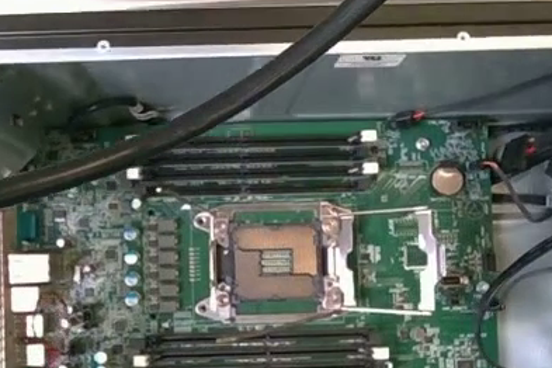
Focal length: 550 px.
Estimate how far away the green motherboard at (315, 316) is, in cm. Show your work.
Actual size ≈ 27.8 cm
Endpoints: (44, 316), (472, 316)
Apparent size = 472 - 44 = 428 px
Depth = focal length * actual size / apparent size = 550 * 27.8 / 428 = 35.7 cm
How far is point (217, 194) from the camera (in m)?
0.359
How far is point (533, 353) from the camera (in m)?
0.367
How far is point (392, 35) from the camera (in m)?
0.211
